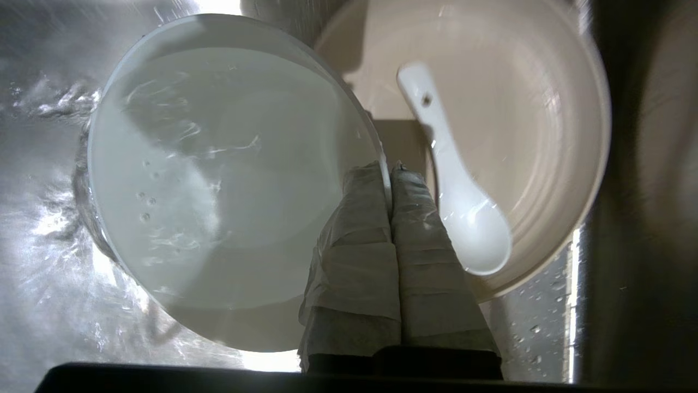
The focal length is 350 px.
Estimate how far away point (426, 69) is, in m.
0.22
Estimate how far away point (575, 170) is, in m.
0.24
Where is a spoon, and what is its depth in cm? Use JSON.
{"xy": [452, 185], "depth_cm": 22.9}
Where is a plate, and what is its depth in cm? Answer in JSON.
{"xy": [540, 109], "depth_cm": 23.3}
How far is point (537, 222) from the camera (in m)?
0.24
